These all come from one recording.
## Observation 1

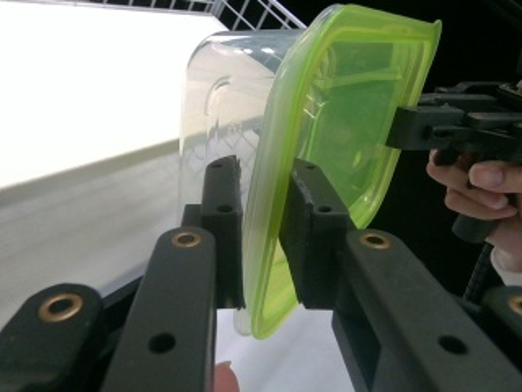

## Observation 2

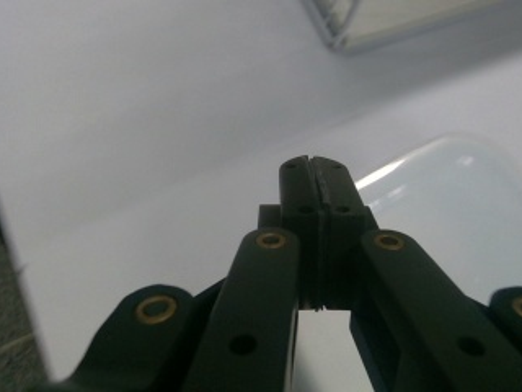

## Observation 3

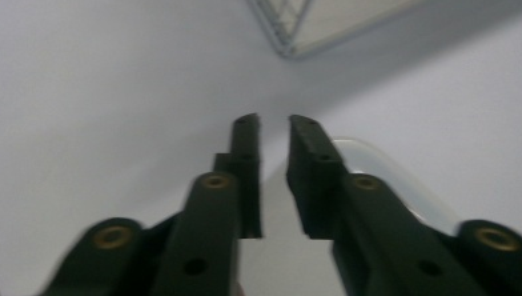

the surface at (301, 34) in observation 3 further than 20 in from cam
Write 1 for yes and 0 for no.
0

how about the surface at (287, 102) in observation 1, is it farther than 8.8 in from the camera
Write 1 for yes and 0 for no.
0

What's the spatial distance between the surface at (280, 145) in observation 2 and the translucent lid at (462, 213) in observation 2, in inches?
The direct distance between the surface at (280, 145) in observation 2 and the translucent lid at (462, 213) in observation 2 works out to 4.7 in.

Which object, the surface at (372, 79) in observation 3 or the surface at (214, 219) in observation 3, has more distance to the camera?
Of the surface at (372, 79) in observation 3 and the surface at (214, 219) in observation 3, the more remote from the camera is the surface at (372, 79) in observation 3.

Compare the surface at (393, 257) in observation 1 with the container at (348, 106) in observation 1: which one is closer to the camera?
Comparing the surface at (393, 257) in observation 1 and the container at (348, 106) in observation 1, the smaller distance from the camera belongs to the surface at (393, 257) in observation 1.

